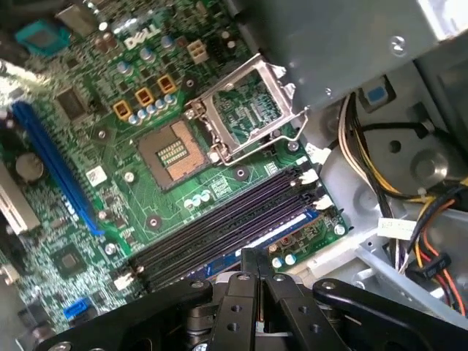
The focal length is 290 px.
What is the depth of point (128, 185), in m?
0.21
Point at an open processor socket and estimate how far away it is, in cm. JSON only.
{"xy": [172, 150], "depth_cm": 21.3}
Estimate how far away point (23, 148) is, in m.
0.21
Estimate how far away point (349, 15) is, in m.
0.10
